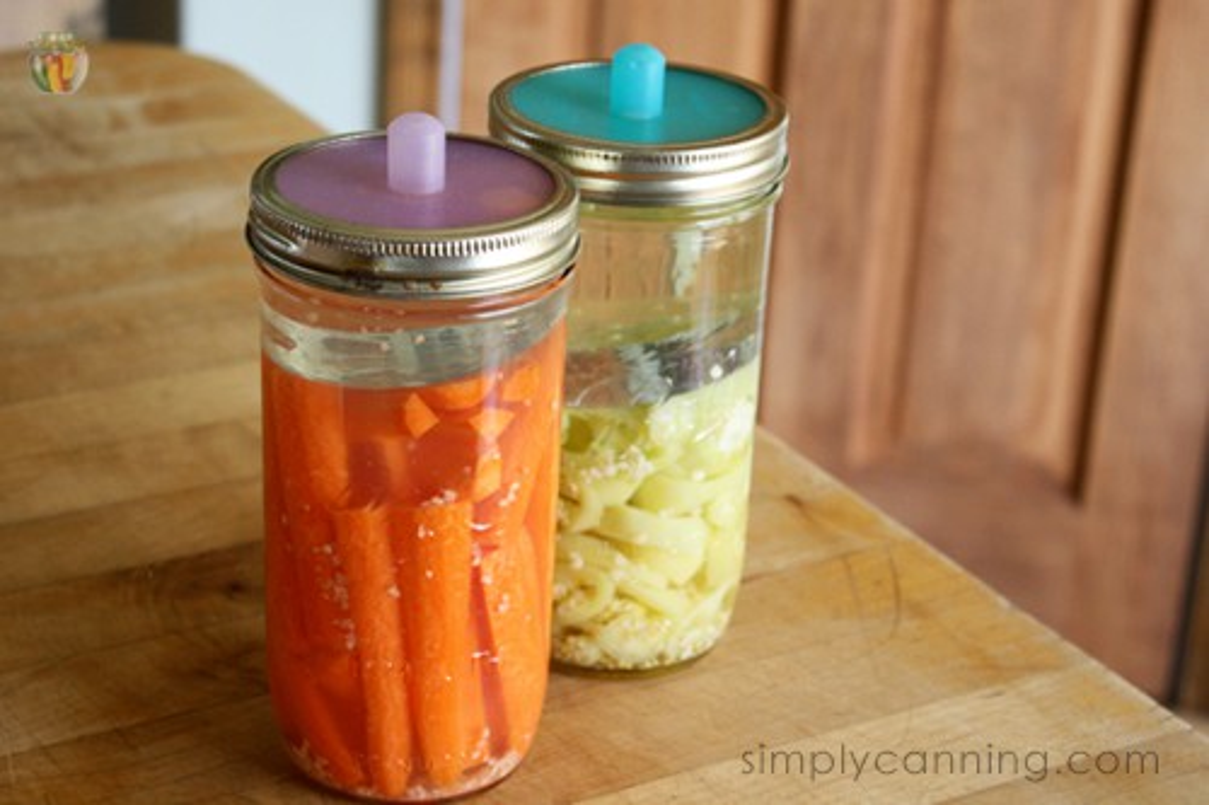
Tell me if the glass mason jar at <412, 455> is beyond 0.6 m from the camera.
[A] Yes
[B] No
A
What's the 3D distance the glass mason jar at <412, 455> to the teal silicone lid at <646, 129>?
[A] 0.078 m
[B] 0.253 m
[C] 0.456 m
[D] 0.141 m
D
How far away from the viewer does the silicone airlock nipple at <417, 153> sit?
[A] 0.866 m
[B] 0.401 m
A
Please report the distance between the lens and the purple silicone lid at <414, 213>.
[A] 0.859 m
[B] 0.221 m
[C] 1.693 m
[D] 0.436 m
A
